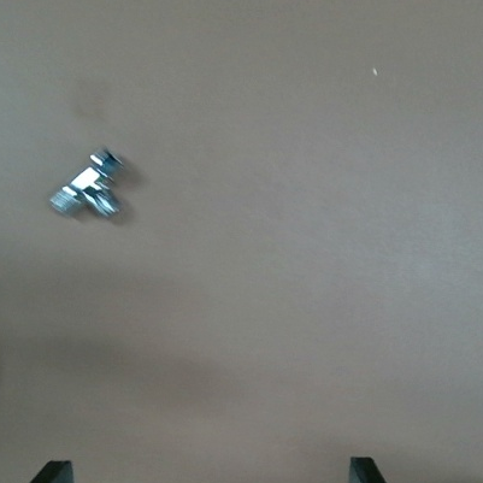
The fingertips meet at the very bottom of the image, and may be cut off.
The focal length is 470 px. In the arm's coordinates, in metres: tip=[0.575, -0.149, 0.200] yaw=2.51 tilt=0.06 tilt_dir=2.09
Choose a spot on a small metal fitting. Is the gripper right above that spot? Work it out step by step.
Small metal fitting: pixel (88, 190)
Spot straight below the gripper: (216, 341)
Gap right in the picture: about -0.091 m
Gap up in the picture: about 0.118 m
Picture right, in the arm's axes = (cos(yaw), sin(yaw)) = (cos(2.51), sin(2.51)) = (-0.807, 0.590)
Picture up, in the arm's axes = (-sin(yaw), cos(yaw)) = (-0.590, -0.807)
Move = gap right * picture right + gap up * picture up = -0.091 * (-0.807, 0.590) + 0.118 * (-0.590, -0.807) = (0.004, -0.149) m
Target = tip + move = (0.575, -0.149) + (0.004, -0.149) = (0.579, -0.298) m
Distance to move = sqrt(0.004^2 + (-0.149)^2) = 0.149 m
Lined up (within 0.02 m)? 0.149 >= 0.02, so no
